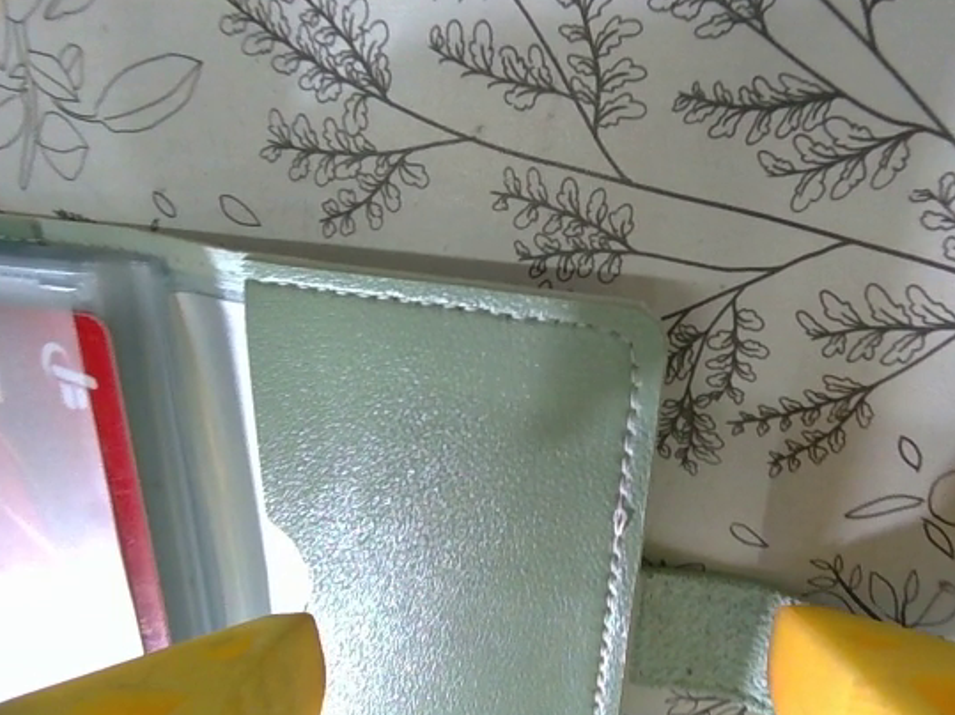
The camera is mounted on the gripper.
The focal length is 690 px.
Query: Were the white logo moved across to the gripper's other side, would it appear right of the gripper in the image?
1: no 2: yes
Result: 2: yes
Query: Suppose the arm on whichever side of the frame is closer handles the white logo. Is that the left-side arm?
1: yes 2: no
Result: 1: yes
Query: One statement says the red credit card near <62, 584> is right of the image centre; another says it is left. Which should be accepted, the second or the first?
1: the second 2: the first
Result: 1: the second
